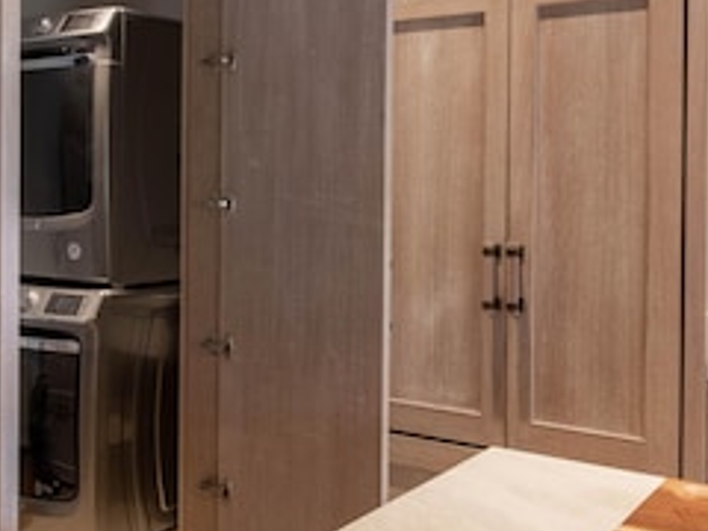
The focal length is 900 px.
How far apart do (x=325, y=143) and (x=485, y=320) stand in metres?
0.62

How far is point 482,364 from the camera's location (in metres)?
2.24

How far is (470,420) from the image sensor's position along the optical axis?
2.26 m

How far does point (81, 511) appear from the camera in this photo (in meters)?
3.13

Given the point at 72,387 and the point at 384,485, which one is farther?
the point at 72,387

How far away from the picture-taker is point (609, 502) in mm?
1176

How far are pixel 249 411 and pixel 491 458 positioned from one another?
88 cm

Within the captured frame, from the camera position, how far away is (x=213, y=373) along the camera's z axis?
7.24 feet

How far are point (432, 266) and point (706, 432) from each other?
2.47 ft

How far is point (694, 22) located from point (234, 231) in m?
1.14

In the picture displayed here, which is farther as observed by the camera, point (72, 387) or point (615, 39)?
point (72, 387)

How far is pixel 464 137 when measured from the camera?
223 cm

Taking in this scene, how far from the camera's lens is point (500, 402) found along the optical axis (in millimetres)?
2214

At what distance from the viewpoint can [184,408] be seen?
227cm

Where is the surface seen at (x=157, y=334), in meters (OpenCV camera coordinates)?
(-0.69, 0.24, 3.28)

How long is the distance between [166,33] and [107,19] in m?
0.26

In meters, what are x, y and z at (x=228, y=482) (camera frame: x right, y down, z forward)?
(-0.29, 0.50, 2.18)

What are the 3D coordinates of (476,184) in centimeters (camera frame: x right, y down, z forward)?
(31, -21, 222)

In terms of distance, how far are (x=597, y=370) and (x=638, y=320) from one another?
0.51ft

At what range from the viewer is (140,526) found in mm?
3260
